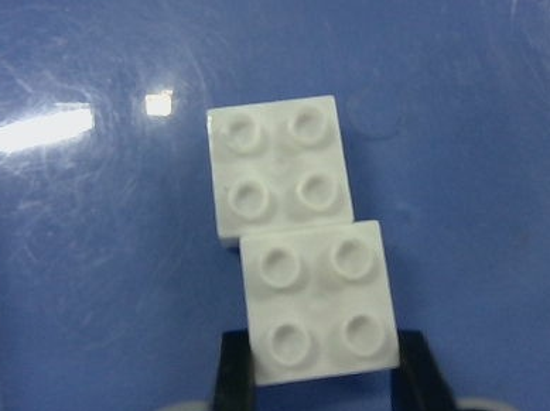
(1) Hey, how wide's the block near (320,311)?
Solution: 3.1 centimetres
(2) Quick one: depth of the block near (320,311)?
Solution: 14.2 centimetres
